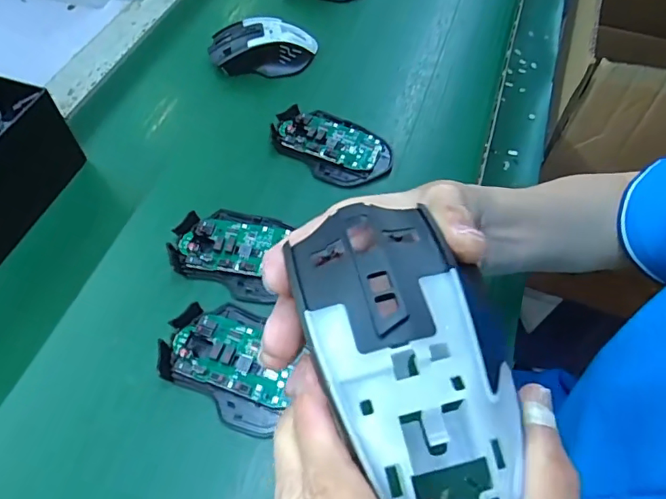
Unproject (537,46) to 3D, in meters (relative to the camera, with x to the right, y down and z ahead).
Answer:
(0.228, -0.229, 0.552)

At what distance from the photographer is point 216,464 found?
33.4 cm

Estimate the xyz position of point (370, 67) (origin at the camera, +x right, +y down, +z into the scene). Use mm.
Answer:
(41, -198, 531)

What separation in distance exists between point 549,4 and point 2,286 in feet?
2.191

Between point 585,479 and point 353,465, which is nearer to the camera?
point 353,465

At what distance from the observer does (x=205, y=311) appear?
0.380 m

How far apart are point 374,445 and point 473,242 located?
7.3 cm

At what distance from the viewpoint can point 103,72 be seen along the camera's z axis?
52.4 centimetres

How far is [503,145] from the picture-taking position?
0.471m

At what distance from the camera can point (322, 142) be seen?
0.460 meters

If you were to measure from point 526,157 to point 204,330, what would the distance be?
32.3 centimetres

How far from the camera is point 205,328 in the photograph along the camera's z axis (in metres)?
0.366

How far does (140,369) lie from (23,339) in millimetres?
127

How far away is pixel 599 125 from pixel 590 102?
31 millimetres

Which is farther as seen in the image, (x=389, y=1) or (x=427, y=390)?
(x=389, y=1)

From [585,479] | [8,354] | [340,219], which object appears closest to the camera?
[340,219]

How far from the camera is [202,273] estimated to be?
1.304 ft

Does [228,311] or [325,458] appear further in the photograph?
[228,311]

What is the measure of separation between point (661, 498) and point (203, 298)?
0.291m

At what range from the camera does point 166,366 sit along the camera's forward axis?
34.8 centimetres

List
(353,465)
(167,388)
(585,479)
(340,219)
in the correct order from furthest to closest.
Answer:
(167,388)
(585,479)
(340,219)
(353,465)

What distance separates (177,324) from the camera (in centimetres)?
37.1

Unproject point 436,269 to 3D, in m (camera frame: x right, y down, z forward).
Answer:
(0.035, 0.006, 0.173)
